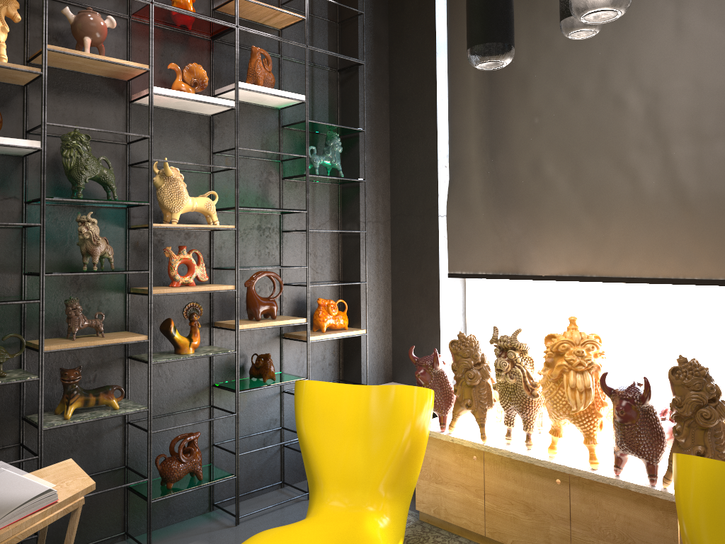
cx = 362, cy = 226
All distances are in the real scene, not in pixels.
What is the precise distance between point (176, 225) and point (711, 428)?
254 cm

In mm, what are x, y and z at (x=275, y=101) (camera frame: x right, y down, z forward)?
(-535, -765, 3835)

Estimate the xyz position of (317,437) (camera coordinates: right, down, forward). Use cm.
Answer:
(-20, 93, 277)

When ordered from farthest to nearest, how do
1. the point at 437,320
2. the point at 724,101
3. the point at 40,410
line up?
the point at 437,320, the point at 724,101, the point at 40,410

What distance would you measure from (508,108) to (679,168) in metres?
1.04

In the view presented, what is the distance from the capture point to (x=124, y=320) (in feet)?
10.7

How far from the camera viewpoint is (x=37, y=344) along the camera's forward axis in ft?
9.24

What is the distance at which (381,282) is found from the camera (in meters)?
4.35

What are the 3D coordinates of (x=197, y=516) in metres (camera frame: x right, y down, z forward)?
(-0.93, 1.63, 3.52)

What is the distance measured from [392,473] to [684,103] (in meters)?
2.21

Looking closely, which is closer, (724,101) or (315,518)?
(315,518)

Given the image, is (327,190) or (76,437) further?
(327,190)

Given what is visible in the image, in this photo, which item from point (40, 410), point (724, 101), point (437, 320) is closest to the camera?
point (40, 410)

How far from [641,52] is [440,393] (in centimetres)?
203

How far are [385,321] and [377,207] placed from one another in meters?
0.80

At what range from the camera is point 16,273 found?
9.61ft

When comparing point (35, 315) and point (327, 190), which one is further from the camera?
point (327, 190)

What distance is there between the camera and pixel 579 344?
8.84 feet

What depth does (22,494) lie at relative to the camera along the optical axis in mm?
2243

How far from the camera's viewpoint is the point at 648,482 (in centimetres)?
254

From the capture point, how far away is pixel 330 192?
169 inches

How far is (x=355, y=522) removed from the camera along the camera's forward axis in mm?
2533

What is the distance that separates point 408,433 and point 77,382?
60.9 inches
